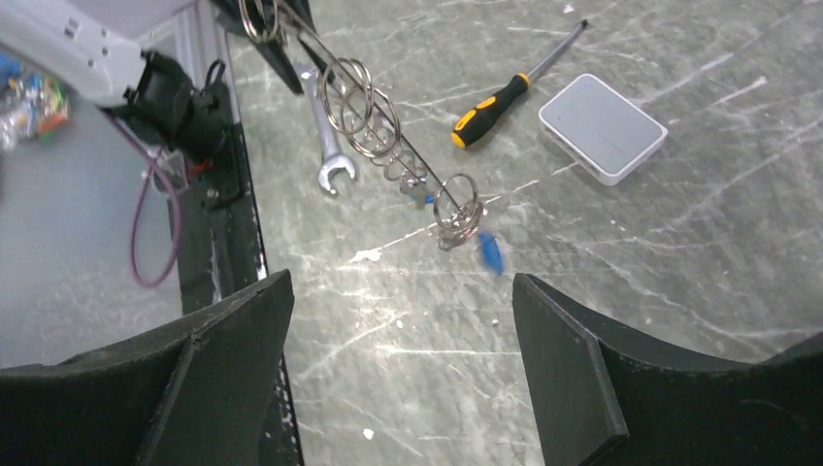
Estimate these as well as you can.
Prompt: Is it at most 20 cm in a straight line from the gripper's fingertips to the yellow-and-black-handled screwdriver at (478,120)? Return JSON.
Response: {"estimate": false}

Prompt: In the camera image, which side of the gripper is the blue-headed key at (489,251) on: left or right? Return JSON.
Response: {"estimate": "right"}

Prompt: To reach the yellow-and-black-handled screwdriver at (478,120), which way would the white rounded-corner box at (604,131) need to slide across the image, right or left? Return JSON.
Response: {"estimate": "left"}

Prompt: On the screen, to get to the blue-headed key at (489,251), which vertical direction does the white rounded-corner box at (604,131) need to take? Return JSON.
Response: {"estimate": "down"}

